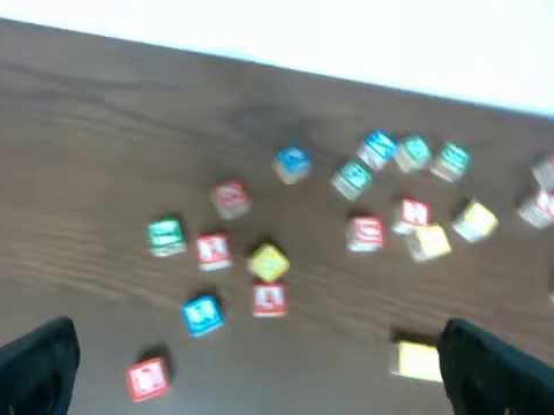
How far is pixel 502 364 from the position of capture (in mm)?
74

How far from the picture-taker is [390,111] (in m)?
0.529

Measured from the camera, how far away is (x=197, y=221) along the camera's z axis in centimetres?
43.0

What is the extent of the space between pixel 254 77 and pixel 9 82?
322 millimetres

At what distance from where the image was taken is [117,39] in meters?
0.514

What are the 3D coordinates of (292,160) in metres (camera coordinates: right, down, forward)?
(0.017, -0.055, 0.442)

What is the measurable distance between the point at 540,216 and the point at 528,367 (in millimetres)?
487

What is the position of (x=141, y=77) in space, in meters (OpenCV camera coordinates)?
(-0.184, -0.175, 0.495)

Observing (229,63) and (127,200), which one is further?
(229,63)

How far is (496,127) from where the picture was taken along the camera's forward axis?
1.784 feet

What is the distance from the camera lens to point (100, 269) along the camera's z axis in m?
0.395

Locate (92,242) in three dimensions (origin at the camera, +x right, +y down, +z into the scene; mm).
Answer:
(-205, 39, 404)

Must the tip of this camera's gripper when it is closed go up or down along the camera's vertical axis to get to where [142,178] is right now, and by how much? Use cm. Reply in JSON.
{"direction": "up", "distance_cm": 6.9}

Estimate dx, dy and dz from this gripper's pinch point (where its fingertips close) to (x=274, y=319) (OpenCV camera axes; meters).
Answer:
(0.003, 0.087, 0.307)

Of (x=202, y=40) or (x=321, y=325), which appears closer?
(x=321, y=325)

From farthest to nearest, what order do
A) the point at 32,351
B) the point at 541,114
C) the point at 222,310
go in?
the point at 541,114, the point at 222,310, the point at 32,351

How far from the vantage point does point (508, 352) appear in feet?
0.250

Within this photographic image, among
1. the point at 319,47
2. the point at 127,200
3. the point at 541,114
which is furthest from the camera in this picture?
the point at 541,114

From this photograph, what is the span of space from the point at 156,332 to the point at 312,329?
6.44 inches

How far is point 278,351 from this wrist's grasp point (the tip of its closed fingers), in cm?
31.7

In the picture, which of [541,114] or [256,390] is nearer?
[256,390]

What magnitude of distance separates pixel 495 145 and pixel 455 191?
0.104 metres

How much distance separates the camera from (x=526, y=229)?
487mm

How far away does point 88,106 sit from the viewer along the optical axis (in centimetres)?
46.8

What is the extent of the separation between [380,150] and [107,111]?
347 mm

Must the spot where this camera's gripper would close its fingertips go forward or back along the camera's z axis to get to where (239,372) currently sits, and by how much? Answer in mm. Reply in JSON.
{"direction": "forward", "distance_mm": 282}

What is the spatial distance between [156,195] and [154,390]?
0.210 meters
